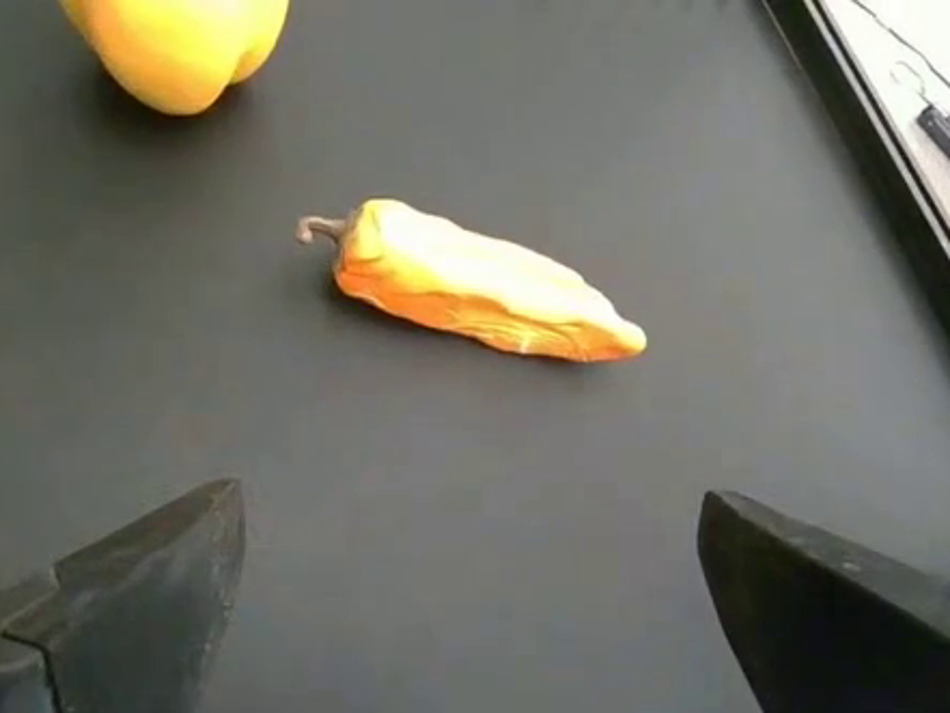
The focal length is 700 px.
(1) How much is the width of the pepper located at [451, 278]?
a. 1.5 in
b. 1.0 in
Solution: a. 1.5 in
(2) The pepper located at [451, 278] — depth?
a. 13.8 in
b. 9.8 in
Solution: b. 9.8 in
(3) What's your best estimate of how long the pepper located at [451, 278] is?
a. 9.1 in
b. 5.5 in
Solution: b. 5.5 in
